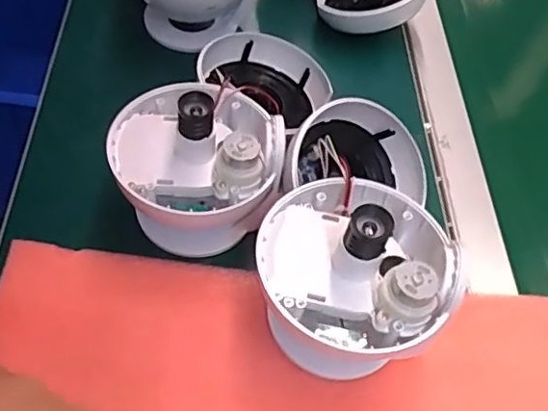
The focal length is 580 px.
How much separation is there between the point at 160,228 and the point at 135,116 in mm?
83

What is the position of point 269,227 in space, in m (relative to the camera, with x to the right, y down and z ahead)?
(-0.003, 0.014, 0.362)

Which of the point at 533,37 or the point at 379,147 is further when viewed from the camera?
the point at 533,37

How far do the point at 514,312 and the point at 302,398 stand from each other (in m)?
0.17

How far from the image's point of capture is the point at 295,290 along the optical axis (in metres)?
0.34

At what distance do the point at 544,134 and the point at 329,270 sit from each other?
125.2 centimetres

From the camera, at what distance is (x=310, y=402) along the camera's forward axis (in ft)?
1.21

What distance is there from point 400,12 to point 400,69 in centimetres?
6.7

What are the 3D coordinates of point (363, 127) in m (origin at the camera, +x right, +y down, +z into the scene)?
(0.070, -0.061, 0.464)

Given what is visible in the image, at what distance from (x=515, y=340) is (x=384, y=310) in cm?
13.9

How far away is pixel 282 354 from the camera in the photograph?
38.2 centimetres

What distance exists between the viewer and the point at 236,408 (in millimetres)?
358

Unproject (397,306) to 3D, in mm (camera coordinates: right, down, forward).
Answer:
(68, 56, 328)

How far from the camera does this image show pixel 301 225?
37.1 cm

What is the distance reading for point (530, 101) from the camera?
55.40 inches

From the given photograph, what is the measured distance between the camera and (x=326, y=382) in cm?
37.9

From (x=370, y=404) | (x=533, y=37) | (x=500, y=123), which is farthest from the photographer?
(x=500, y=123)

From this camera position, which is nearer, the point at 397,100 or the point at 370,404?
the point at 370,404

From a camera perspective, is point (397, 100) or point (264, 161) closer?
point (264, 161)

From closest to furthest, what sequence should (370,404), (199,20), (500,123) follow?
(370,404), (199,20), (500,123)

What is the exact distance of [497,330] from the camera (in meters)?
0.42

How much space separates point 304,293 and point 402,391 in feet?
0.34

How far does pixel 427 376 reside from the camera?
0.39 m
